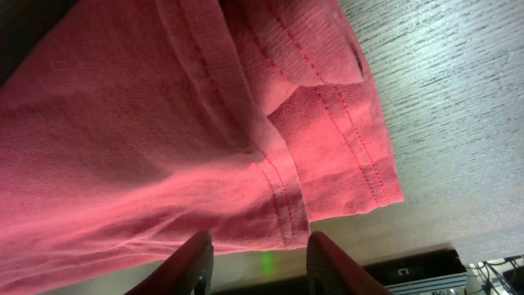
Along the approach axis only, how far from the fingertips to the cloth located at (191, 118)? Use a full sentence.

Measured along the approach axis, the fingertips are short of the cloth by 1.9 cm.

what correction lines the end effector up with the cloth? horizontal and vertical
Use a full sentence.

To line the gripper up with the cloth, it should move 2.4 cm to the left and 4.0 cm up.

